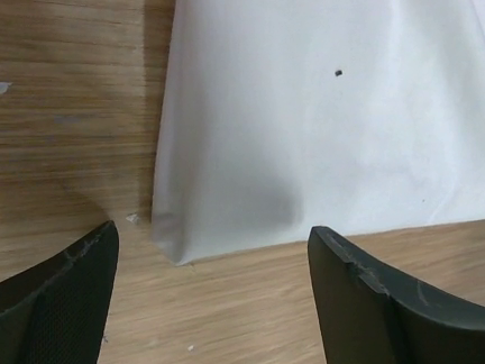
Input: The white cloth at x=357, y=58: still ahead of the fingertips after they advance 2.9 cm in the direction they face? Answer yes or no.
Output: Yes.
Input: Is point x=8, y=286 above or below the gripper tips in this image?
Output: Below.
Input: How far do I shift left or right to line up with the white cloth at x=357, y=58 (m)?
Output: Right 0.048 m.
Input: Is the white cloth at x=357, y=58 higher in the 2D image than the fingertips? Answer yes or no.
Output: Yes.
